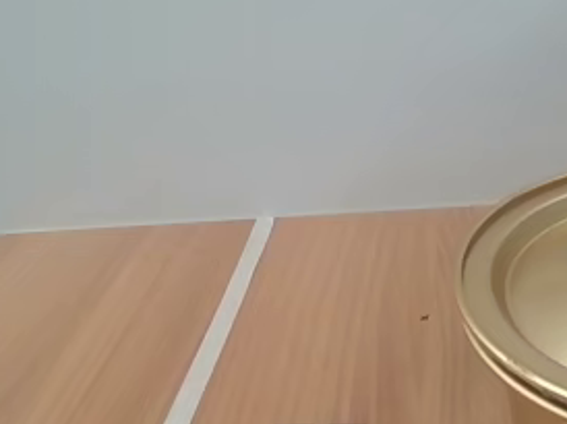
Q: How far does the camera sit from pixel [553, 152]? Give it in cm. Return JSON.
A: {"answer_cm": 46.0}
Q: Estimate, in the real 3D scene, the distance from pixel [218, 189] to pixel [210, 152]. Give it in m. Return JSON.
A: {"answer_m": 0.025}
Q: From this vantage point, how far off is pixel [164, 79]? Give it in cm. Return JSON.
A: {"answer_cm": 49.1}
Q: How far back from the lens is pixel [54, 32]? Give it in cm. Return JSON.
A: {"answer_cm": 49.1}
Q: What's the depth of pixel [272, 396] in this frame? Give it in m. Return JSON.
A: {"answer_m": 0.365}
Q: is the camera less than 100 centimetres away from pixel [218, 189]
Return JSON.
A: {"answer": true}
